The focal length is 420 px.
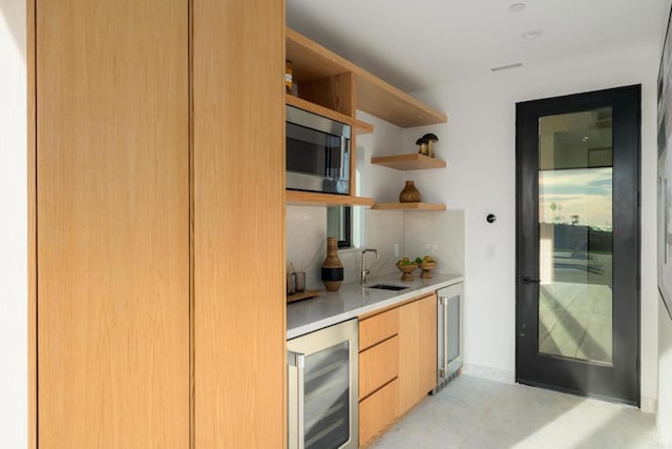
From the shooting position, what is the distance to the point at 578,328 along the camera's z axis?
332 cm

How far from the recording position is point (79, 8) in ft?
3.66

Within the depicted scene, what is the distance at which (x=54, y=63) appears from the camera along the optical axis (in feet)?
3.49

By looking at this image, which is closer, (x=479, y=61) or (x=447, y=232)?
(x=479, y=61)

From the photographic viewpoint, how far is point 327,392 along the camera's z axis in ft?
7.01

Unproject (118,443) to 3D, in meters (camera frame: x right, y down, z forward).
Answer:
(-0.63, 0.63, 1.21)

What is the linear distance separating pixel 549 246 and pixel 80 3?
11.3 ft

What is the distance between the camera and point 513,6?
7.97 ft

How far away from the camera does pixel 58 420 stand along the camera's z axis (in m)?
1.08

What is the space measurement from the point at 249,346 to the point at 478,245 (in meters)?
2.68

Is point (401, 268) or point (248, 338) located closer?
point (248, 338)

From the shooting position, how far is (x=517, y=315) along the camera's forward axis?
355 centimetres

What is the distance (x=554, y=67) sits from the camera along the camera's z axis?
339 centimetres

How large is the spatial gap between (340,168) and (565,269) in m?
2.11

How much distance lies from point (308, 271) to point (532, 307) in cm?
192

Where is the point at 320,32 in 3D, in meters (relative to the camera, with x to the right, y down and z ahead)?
(-0.10, -1.24, 2.72)

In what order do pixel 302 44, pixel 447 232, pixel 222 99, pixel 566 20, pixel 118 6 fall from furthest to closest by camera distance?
pixel 447 232 > pixel 566 20 > pixel 302 44 > pixel 222 99 > pixel 118 6

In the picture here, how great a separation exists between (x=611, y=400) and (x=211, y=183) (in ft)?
11.0

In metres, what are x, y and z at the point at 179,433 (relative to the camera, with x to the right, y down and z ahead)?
(-0.51, 0.68, 1.37)

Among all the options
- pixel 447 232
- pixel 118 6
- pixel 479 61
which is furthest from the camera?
pixel 447 232

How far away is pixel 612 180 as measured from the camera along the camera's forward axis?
3.16 meters

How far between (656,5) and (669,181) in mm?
1247

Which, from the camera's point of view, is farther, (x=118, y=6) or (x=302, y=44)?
(x=302, y=44)
